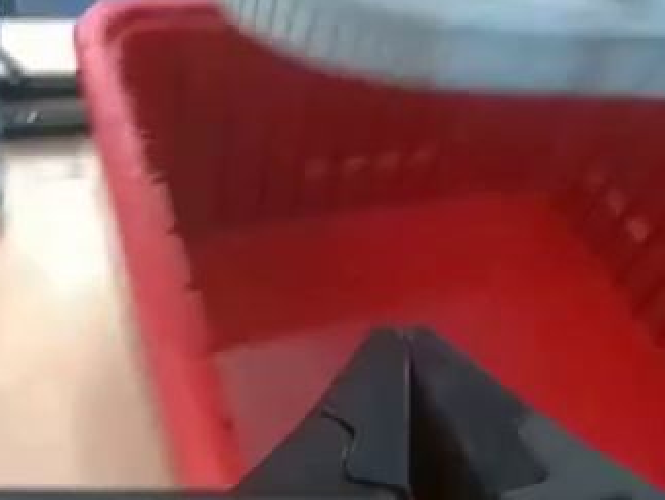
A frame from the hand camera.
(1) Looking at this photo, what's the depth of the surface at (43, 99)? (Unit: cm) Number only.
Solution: 60.9
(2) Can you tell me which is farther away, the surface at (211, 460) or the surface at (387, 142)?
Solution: surface at (387, 142)
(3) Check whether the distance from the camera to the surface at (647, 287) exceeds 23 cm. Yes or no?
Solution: Yes
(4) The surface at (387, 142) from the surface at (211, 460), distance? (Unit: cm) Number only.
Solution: 36.8
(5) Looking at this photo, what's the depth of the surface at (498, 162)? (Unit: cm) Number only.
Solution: 61.1
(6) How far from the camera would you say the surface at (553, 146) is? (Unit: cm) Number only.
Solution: 61.2
